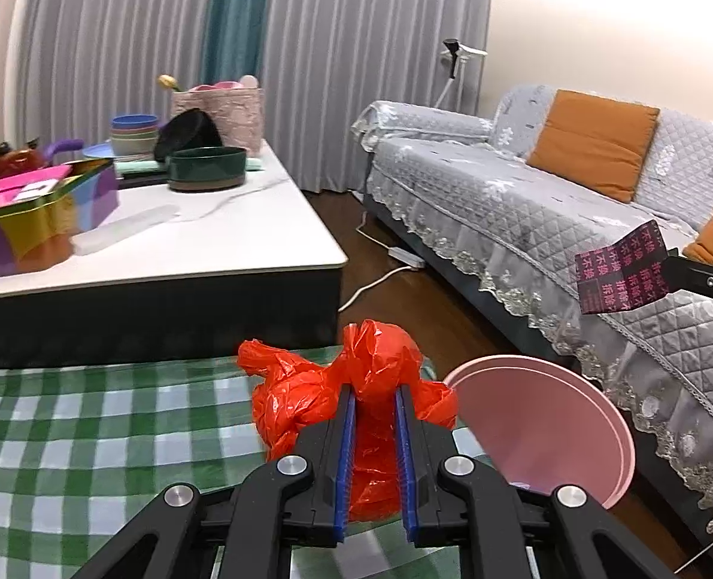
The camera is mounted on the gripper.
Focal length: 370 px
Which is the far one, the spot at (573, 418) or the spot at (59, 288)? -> The spot at (573, 418).
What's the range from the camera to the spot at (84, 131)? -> About 152.2 cm.
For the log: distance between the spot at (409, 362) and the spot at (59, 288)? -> About 32.3 cm.
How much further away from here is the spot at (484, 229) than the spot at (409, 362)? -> About 80.0 cm.
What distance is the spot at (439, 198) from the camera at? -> About 112.4 cm.
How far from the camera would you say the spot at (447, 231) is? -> About 109.2 cm.
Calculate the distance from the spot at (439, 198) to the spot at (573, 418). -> About 84.7 cm.
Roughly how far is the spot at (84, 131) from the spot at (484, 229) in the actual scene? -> About 212.0 cm.
